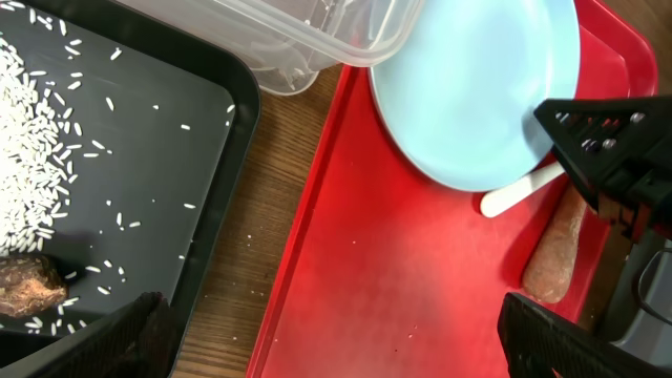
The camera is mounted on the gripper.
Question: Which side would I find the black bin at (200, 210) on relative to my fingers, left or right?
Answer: left

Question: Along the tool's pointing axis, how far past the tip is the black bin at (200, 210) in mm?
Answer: 108

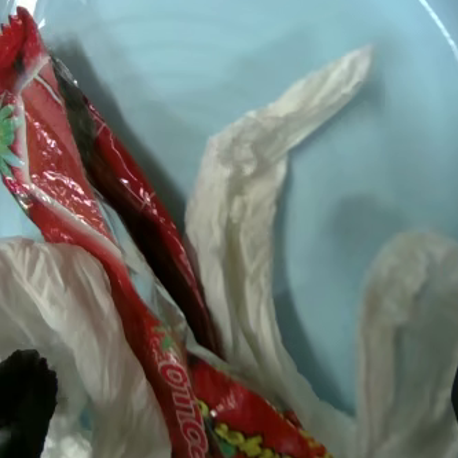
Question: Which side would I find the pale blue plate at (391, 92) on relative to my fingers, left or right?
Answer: right

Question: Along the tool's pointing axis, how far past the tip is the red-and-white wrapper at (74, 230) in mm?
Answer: 19

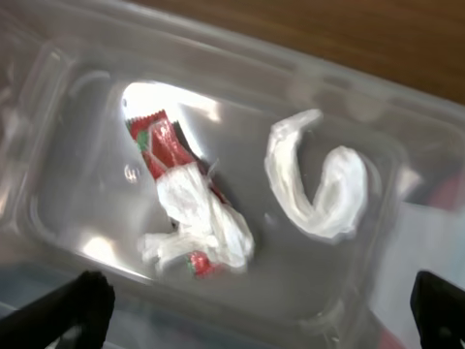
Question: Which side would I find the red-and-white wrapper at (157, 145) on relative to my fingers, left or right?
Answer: left

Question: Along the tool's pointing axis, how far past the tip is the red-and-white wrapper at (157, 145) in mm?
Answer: 153

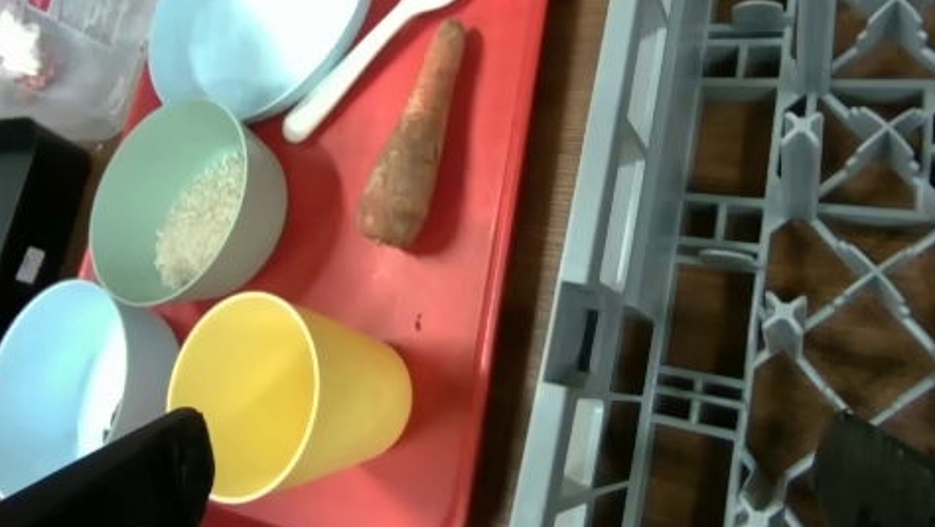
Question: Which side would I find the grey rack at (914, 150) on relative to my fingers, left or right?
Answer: right

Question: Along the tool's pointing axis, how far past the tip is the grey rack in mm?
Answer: 152

